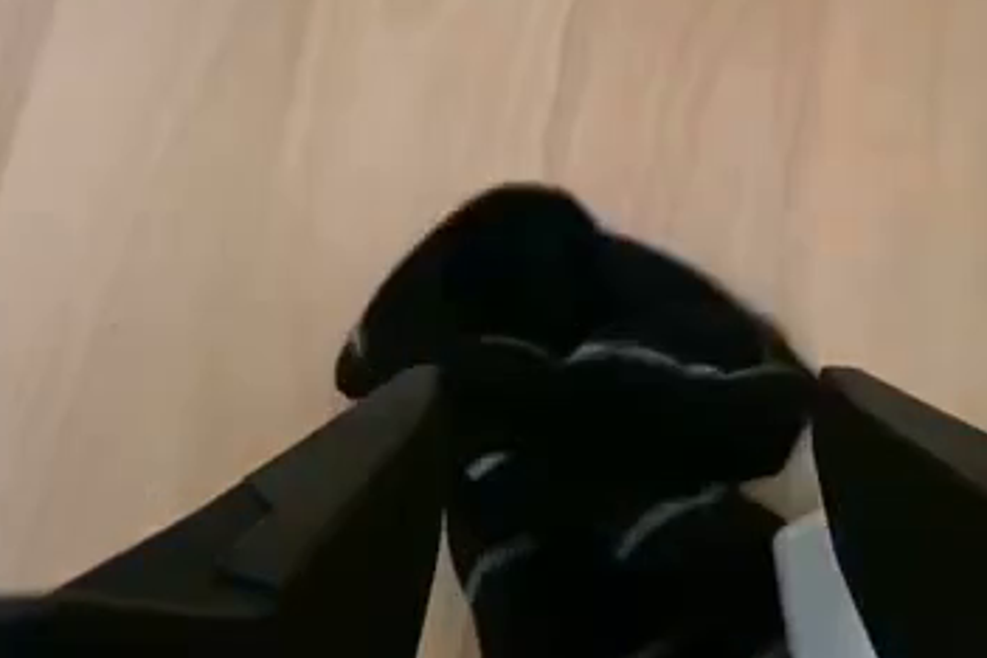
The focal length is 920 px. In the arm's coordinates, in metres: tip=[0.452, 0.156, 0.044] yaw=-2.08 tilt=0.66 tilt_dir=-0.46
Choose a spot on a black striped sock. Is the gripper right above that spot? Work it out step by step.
Black striped sock: pixel (591, 437)
Spot straight below the gripper: (629, 453)
Error right in the picture ≈ -0.005 m
Error up in the picture ≈ 0.003 m
Picture right, in the arm's axes = (cos(yaw), sin(yaw)) = (cos(-2.08), sin(-2.08)) = (-0.487, -0.873)
Picture up, in the arm's axes = (-sin(yaw), cos(yaw)) = (0.873, -0.487)
Move = error right * picture right + error up * picture up = -0.005 * (-0.487, -0.873) + 0.003 * (0.873, -0.487) = (0.005, 0.003) m
Target = tip + move = (0.452, 0.156) + (0.005, 0.003) = (0.457, 0.159) m
Length of the move = sqrt(0.005^2 + 0.003^2) = 0.006 m
Lined up (within 0.02 m)? 0.006 < 0.02, so yes
